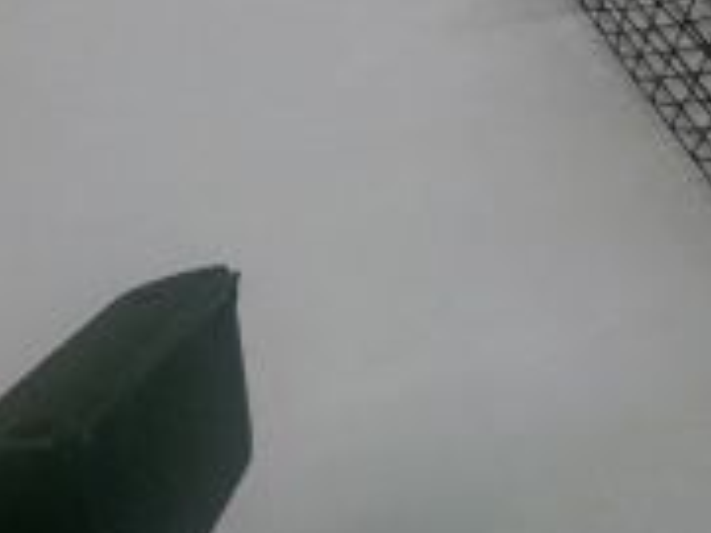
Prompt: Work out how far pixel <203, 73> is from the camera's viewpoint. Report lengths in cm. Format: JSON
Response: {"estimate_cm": 28}

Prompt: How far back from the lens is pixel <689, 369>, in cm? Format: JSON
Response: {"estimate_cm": 20}

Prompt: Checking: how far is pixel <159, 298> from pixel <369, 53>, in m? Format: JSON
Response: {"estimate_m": 0.20}

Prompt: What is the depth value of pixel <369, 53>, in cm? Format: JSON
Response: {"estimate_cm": 29}

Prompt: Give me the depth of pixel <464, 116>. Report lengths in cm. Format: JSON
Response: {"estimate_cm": 26}

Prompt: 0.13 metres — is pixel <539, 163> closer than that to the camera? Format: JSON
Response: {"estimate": false}

